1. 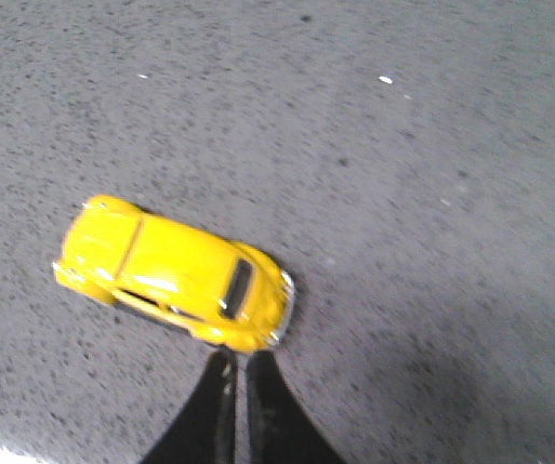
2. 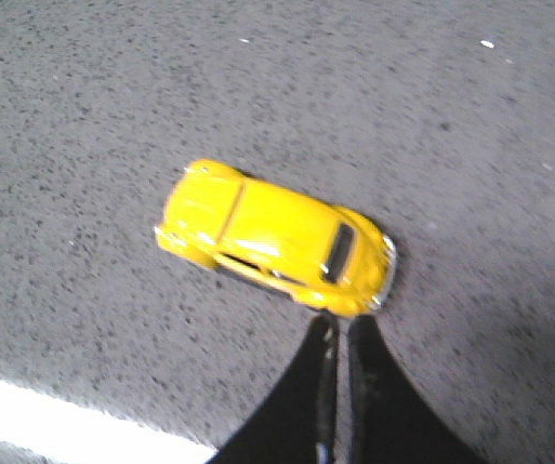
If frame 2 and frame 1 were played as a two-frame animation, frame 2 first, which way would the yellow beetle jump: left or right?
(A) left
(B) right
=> A
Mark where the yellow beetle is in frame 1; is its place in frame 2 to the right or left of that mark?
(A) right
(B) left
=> A
